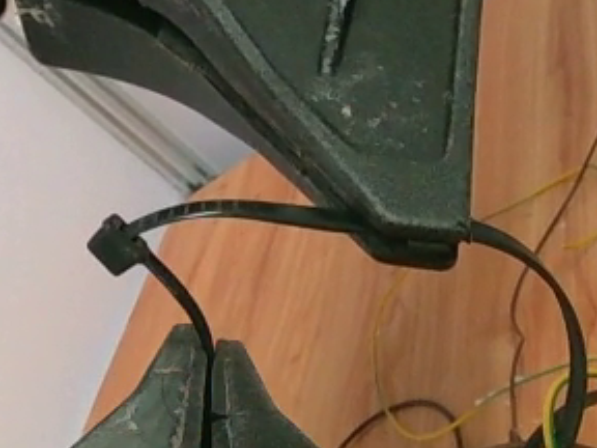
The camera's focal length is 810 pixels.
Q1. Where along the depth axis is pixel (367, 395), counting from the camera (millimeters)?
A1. It's about 436 millimeters away.

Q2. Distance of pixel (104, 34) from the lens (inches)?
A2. It's roughly 7.0 inches from the lens.

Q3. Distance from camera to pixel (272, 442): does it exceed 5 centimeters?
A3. Yes

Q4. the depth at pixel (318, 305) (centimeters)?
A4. Pixel (318, 305) sits about 53.0 centimeters away.

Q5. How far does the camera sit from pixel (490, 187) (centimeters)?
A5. That's 48.1 centimeters.

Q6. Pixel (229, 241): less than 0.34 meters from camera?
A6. No

